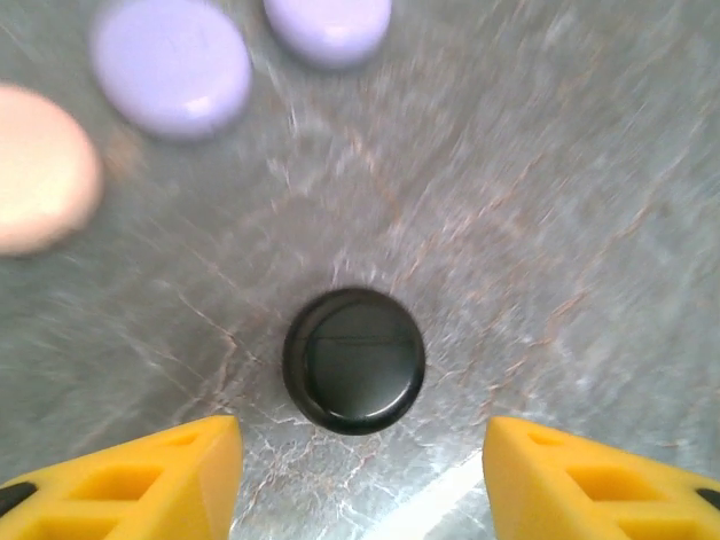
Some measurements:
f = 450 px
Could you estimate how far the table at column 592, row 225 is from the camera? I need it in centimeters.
About 20.6 centimeters.
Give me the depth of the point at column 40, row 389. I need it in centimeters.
About 13.5 centimeters.
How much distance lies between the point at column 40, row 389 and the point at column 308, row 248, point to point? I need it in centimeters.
About 9.5 centimeters.
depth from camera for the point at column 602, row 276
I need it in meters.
About 0.203 meters.
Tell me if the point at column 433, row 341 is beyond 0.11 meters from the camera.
Yes.
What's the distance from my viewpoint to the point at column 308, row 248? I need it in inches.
About 6.5 inches.
